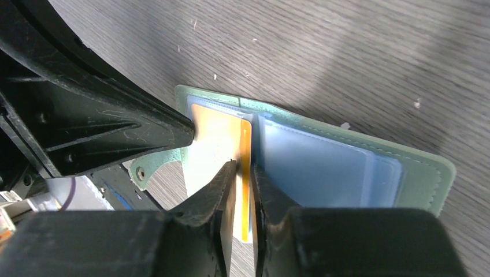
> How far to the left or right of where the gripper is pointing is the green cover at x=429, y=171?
right: 3.0 inches
